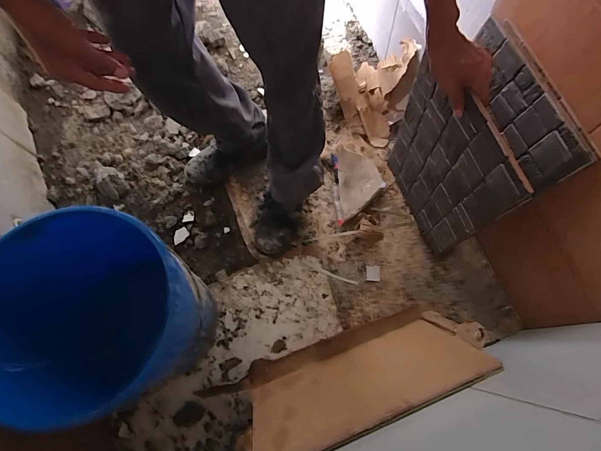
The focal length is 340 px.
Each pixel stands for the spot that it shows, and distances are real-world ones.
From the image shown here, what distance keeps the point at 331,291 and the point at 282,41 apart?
565mm

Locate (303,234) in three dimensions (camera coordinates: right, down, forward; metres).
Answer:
(0.011, 0.028, 0.932)

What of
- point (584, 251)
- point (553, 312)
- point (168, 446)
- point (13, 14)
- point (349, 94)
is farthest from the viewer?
point (349, 94)

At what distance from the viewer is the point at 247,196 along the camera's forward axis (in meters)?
0.973

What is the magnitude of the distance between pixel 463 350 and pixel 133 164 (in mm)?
958

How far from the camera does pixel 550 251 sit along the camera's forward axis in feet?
2.157

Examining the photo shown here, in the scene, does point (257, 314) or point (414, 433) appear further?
point (257, 314)

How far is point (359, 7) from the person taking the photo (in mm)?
1163

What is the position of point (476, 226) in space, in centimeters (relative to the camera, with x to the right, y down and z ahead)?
(33.0, 0.2, 61.8)

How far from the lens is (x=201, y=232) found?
0.957m

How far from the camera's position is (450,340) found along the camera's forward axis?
69.7cm

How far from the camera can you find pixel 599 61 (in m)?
0.471

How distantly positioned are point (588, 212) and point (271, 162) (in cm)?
62.7

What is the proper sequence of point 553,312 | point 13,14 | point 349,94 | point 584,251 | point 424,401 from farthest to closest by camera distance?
point 349,94, point 553,312, point 584,251, point 424,401, point 13,14

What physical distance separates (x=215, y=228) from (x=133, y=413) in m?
0.479

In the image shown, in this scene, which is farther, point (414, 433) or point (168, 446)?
point (168, 446)

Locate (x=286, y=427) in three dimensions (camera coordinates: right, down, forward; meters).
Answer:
(-0.024, 0.353, 0.582)

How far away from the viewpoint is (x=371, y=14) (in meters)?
1.106

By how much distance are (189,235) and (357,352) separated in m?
0.535

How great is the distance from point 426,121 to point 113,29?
53.2 centimetres

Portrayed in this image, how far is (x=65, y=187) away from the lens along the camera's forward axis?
0.982m

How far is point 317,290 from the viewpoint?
0.873 m

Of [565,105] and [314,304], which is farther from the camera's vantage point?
[314,304]
